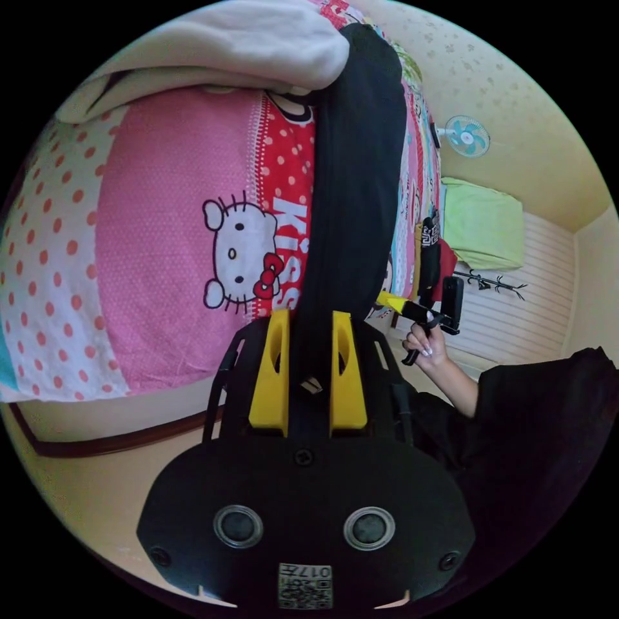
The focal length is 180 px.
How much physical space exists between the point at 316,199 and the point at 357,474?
20.5 centimetres

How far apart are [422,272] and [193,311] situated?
2.487ft

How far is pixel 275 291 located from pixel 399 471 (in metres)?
0.151

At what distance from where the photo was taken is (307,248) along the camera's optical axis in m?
0.176

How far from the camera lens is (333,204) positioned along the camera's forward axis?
177 mm

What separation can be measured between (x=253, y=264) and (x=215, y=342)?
0.234 ft

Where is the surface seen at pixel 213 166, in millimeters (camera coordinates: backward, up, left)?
(-89, 103, 68)

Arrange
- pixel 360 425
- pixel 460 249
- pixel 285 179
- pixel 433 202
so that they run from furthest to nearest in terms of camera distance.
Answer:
1. pixel 460 249
2. pixel 433 202
3. pixel 285 179
4. pixel 360 425

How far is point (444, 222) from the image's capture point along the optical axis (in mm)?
1555

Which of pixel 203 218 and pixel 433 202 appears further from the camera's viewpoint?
pixel 433 202

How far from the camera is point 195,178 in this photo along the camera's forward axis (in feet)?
0.273

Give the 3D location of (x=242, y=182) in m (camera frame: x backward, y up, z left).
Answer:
(-0.107, 0.100, 0.052)

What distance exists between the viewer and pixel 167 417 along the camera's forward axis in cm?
64.7

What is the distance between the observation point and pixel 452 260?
30.77 inches

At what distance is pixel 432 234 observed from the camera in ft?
1.742

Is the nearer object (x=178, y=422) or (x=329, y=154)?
(x=329, y=154)

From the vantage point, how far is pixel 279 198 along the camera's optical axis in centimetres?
13.7

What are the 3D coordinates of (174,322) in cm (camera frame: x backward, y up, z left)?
(-10.5, -0.4, 9.6)

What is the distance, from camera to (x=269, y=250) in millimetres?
143

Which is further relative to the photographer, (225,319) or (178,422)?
(178,422)

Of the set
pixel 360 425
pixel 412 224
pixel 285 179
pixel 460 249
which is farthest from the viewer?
pixel 460 249

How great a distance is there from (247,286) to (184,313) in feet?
0.175

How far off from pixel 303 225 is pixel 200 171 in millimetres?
104
